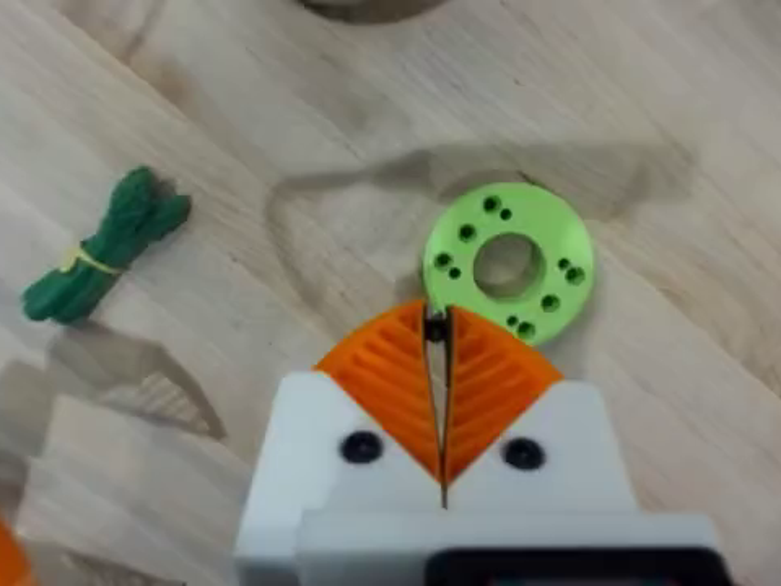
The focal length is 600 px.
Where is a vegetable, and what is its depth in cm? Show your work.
Location: (106, 244)
Edges: (50, 319), (169, 181)
Apparent size = √((169 − 50)² + (319 − 181)²) = 182 px
Physical size ≈ 9.4 cm
Depth = focal length × physical size / apparent size = 600 × 9.4 / 182 = 31.0 cm
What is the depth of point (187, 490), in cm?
35.0
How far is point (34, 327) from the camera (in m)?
0.332
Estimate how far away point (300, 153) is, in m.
0.317
